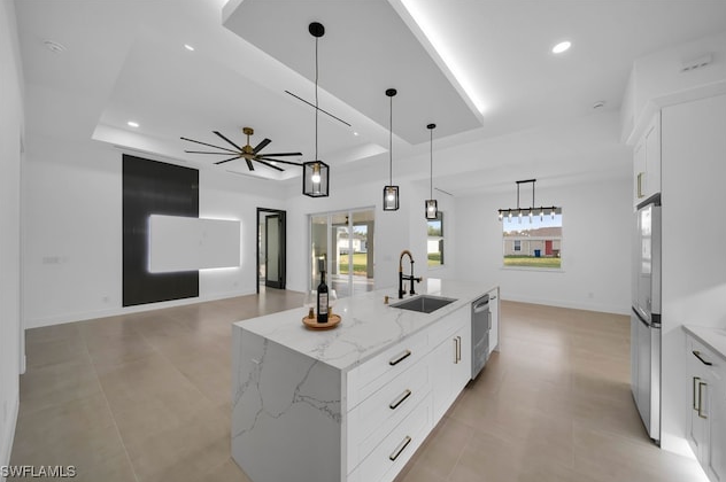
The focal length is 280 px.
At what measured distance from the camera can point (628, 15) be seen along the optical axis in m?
1.95

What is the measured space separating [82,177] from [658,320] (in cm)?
765

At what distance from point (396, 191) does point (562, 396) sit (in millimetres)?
2525

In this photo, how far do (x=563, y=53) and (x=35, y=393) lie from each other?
5500 millimetres

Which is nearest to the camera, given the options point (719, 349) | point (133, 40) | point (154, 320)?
point (719, 349)

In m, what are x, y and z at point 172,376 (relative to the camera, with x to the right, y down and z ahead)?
(-1.93, 1.39, 2.89)

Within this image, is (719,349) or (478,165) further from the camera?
(478,165)

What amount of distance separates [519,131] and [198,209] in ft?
21.1

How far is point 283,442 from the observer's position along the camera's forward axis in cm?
144

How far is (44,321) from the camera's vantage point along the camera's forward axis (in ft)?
14.7

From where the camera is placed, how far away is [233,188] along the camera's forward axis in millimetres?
7008

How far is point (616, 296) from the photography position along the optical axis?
5394mm

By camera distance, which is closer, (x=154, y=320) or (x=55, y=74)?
(x=55, y=74)

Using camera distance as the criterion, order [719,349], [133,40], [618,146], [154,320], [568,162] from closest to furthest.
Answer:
[719,349], [133,40], [618,146], [568,162], [154,320]

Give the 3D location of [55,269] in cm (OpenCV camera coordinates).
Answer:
(-500, 46, 462)

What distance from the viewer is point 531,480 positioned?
1655 mm

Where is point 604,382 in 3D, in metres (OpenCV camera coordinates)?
(2.37, 1.39, 2.76)

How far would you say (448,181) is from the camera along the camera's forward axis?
17.8 ft

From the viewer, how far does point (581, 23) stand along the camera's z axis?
205 cm

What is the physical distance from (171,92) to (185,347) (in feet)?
10.5

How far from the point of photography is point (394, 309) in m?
2.28

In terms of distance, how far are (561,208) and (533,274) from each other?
1554 millimetres

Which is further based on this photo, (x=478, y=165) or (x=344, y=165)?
(x=344, y=165)
